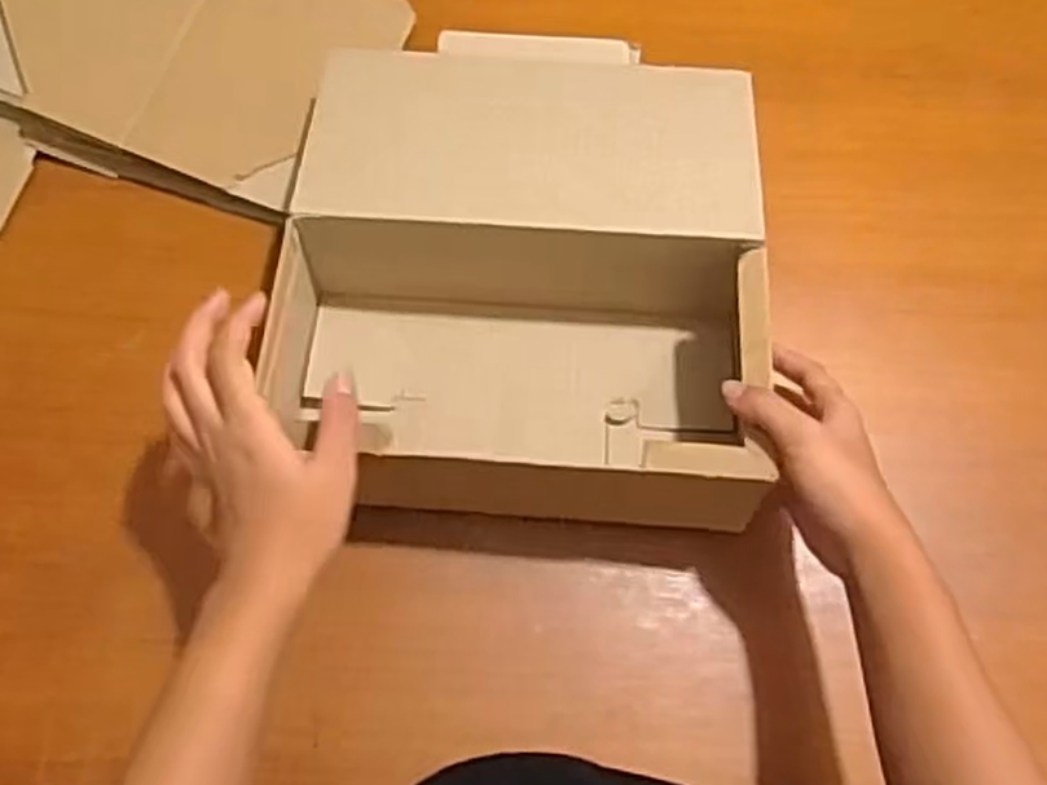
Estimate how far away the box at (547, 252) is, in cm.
62.0
